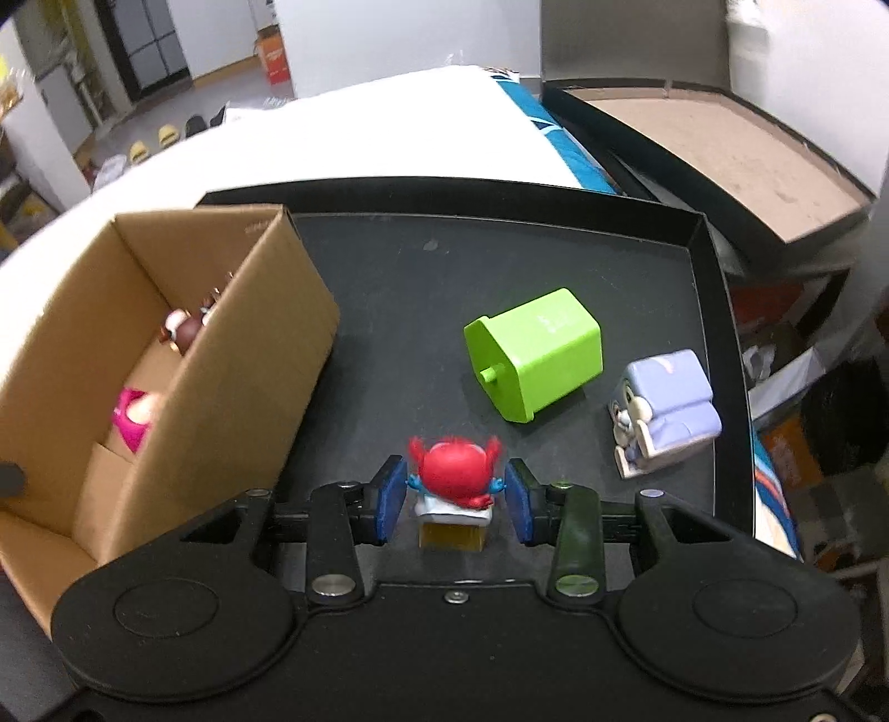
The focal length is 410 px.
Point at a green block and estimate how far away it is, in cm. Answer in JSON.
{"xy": [537, 356], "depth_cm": 17.4}
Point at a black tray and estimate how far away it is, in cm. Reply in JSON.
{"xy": [703, 267], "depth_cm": 23.8}
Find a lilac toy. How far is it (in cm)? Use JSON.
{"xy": [664, 411], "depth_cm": 16.5}
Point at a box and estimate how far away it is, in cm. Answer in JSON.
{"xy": [245, 356], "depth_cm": 14.6}
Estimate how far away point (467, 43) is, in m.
1.123
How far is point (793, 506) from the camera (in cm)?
55.9
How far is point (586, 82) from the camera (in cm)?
43.4
